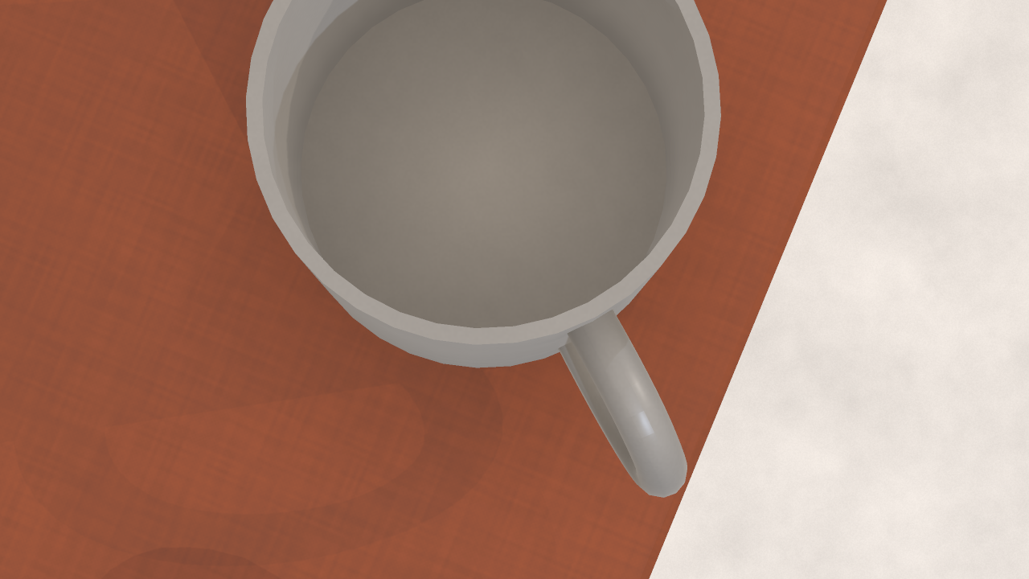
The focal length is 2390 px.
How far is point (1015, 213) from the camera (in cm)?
125.8
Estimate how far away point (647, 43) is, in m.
0.49
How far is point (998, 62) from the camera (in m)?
1.26
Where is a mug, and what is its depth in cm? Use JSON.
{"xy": [494, 178], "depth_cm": 52.7}
